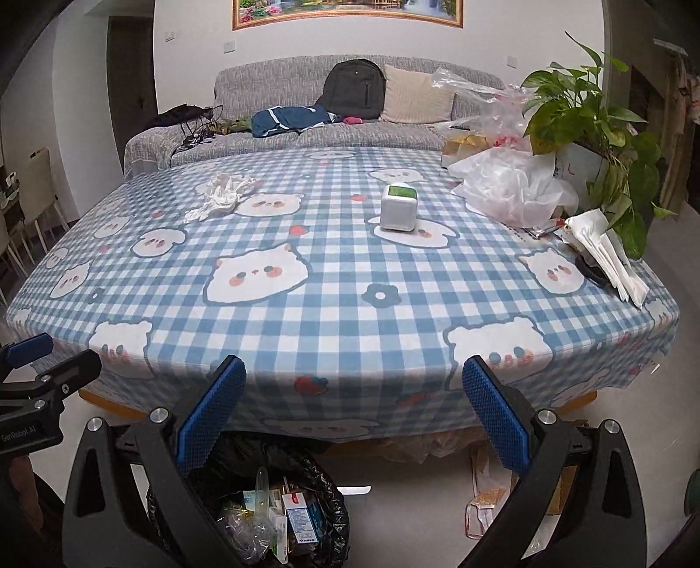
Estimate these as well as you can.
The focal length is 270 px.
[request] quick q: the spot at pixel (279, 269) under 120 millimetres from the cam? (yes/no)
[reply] no
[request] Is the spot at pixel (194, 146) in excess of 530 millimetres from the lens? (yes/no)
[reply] yes
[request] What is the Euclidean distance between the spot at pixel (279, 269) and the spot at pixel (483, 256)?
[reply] 217 millimetres
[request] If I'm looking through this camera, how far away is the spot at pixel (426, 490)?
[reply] 435 millimetres
